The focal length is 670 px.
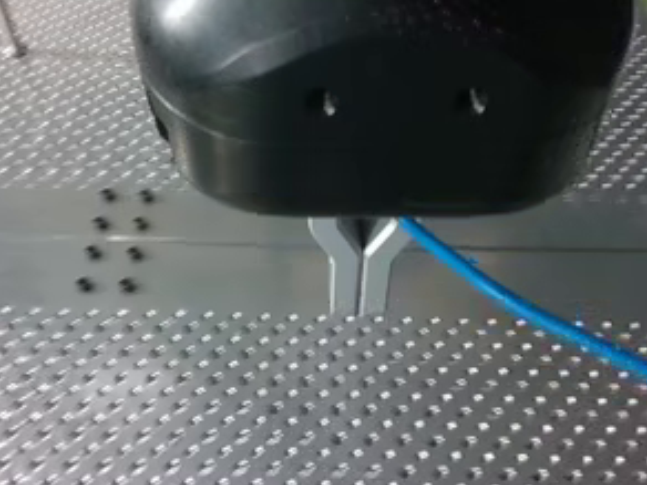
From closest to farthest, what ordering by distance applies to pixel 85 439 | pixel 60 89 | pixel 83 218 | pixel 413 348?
pixel 85 439 → pixel 413 348 → pixel 83 218 → pixel 60 89

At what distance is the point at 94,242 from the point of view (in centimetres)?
50.7

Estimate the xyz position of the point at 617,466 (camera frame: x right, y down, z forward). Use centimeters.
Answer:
(17.8, 13.6, 41.0)

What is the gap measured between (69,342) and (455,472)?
0.264m

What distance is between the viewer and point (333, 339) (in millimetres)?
459

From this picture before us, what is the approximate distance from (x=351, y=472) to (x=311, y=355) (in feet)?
0.277

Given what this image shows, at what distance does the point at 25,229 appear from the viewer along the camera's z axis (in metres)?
0.513

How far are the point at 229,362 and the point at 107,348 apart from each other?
0.082m

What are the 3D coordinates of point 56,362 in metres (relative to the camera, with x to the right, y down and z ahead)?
(-0.177, 0.079, 0.441)

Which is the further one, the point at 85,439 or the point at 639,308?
the point at 639,308

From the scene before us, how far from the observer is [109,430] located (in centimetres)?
41.0

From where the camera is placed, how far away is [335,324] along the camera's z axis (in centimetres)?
46.8

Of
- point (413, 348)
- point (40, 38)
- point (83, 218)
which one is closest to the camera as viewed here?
point (413, 348)

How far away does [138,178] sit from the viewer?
55.5cm

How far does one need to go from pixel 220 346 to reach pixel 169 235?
0.110m

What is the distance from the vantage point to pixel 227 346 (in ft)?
1.485

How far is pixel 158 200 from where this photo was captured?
53.9cm

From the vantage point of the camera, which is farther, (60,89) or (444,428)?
(60,89)

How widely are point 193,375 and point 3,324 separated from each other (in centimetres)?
13.9

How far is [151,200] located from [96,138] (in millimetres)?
94

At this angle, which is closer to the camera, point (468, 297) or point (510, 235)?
point (468, 297)

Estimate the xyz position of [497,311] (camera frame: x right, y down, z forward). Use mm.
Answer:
(124, 49, 481)

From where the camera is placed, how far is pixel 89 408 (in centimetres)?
41.9
